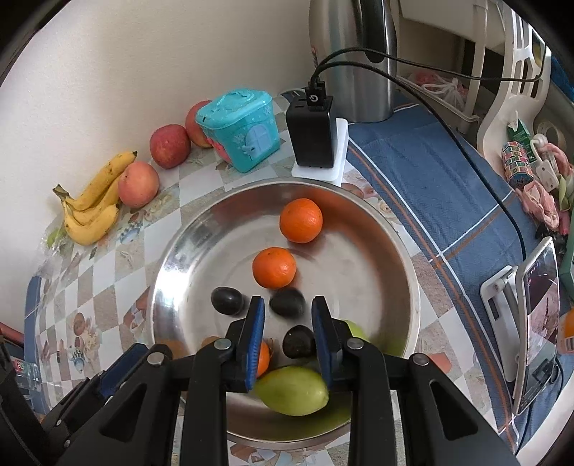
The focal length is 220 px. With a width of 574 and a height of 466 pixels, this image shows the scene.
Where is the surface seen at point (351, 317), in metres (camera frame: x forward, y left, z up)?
(0.168, -0.053, -0.057)

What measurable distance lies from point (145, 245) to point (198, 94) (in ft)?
0.92

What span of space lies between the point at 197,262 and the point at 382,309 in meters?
0.18

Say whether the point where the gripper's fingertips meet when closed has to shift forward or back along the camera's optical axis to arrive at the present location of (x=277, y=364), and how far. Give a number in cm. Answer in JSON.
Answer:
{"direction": "forward", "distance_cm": 3.6}

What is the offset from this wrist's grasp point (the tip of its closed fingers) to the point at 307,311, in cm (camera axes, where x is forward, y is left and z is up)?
(5.2, -1.7, -1.8)

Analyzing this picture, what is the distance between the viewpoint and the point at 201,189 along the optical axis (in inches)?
10.79

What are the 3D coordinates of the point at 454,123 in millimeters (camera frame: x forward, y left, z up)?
(252, -291, 213)

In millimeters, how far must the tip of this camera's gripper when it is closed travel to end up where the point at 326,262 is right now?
78

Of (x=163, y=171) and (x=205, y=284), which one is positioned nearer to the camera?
(x=205, y=284)

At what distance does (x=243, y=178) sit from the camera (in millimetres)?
267

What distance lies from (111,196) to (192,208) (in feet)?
0.62

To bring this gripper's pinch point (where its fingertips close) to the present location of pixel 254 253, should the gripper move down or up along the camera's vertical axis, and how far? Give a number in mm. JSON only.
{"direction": "up", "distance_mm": 30}

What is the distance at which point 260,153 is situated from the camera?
0.26 m

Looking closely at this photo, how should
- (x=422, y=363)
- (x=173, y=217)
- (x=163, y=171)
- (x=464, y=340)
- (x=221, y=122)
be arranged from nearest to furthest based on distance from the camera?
(x=422, y=363) < (x=464, y=340) < (x=221, y=122) < (x=173, y=217) < (x=163, y=171)

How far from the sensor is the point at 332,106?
0.16 m

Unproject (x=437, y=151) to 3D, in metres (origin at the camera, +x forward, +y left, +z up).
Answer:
(0.228, -0.206, 0.130)

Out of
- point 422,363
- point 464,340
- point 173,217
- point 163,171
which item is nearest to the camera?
point 422,363

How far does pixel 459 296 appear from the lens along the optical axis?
0.498 feet

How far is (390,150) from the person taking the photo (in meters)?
0.24

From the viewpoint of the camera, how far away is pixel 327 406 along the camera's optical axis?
131 mm

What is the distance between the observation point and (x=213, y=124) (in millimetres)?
202

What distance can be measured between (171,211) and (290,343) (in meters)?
0.23

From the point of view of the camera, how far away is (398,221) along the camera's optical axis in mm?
198

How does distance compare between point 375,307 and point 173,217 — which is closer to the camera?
point 375,307

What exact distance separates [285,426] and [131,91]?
504 mm

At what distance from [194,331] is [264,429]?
0.11 m
